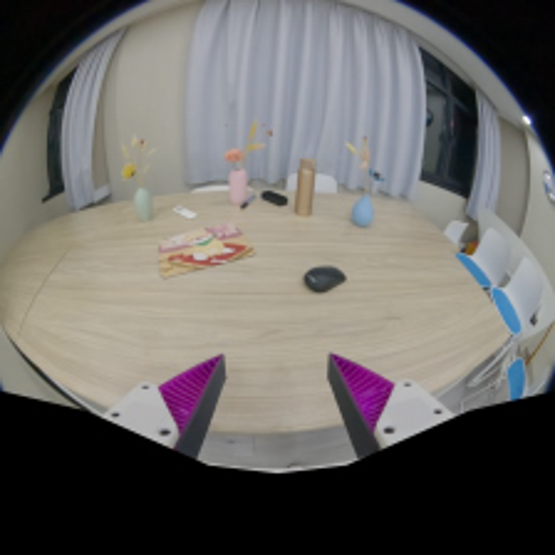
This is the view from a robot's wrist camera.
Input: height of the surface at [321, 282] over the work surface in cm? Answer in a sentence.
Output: The surface at [321, 282] is 2.1 cm above the work surface.
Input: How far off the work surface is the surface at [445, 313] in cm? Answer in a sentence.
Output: Measured up from the work surface, the surface at [445, 313] is at 0.0 cm.
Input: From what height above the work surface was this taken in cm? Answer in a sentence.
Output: The lens's height over the work surface is 32.3 cm.
